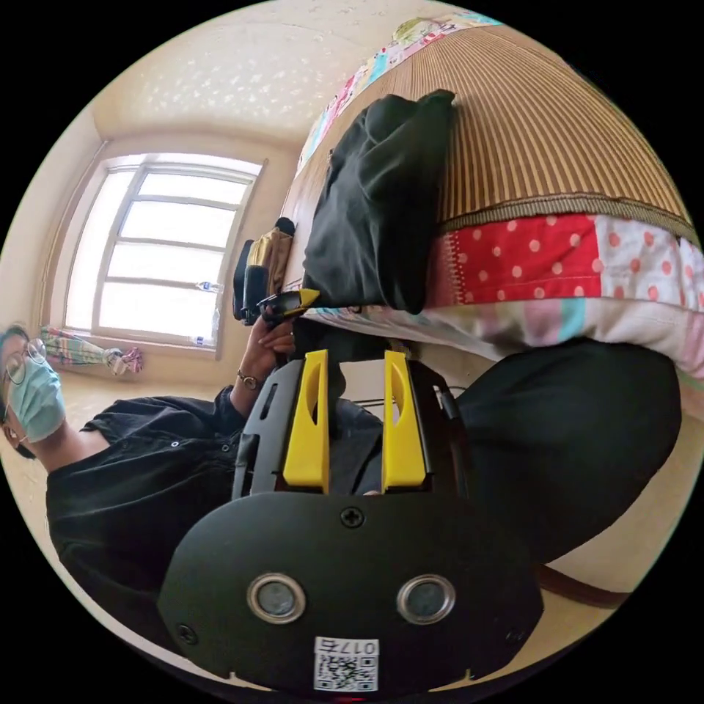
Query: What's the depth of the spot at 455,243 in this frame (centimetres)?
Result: I'd estimate 14.2 centimetres.
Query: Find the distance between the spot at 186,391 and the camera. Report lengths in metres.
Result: I'd estimate 1.426 metres.
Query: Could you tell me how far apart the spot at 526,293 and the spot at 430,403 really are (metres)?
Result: Close to 0.114 metres.
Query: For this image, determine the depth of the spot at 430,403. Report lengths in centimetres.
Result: Maybe 8.3 centimetres.
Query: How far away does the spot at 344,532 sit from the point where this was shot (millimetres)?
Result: About 41 millimetres from the camera.
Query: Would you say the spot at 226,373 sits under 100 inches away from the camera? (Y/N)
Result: Y
